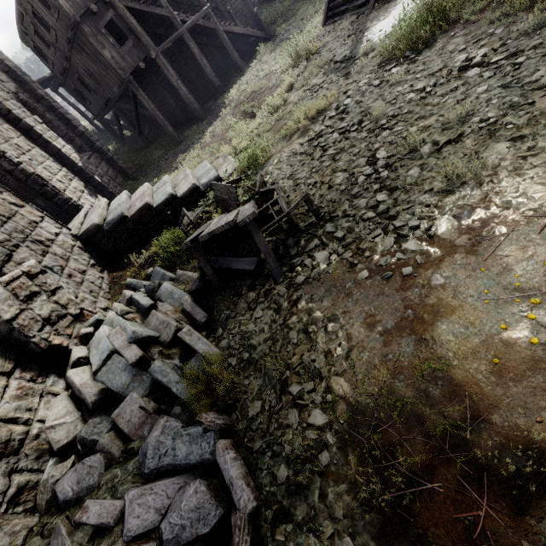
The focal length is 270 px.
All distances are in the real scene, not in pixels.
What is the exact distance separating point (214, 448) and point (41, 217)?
25.8ft

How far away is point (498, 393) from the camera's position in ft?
7.35

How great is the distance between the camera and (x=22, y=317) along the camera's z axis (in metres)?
4.54

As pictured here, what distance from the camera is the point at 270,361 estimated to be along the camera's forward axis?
3.52 metres

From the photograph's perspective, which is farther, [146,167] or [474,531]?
[146,167]

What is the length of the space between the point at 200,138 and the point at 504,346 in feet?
54.3

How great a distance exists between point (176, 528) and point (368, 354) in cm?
250

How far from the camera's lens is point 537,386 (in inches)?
84.3

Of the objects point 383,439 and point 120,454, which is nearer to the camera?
point 383,439

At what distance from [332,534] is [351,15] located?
52.8ft

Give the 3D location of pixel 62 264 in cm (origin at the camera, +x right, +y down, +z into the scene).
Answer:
(-525, -20, 682)

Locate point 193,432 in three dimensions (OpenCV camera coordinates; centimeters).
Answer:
(-98, 195, 335)

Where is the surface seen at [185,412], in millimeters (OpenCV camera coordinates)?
(-1244, 1985, 3885)

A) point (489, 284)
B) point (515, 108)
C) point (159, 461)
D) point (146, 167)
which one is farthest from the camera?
point (146, 167)

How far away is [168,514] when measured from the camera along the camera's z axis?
2.71m

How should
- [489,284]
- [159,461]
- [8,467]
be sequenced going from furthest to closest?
[8,467] > [159,461] > [489,284]

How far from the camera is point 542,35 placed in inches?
171

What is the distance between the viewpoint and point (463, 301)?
9.12 ft

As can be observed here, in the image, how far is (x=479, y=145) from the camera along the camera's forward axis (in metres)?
3.80

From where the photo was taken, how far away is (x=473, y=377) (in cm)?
239

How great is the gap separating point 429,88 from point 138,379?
7302 millimetres

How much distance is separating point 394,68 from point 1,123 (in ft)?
40.3

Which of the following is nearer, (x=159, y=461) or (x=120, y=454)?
(x=159, y=461)
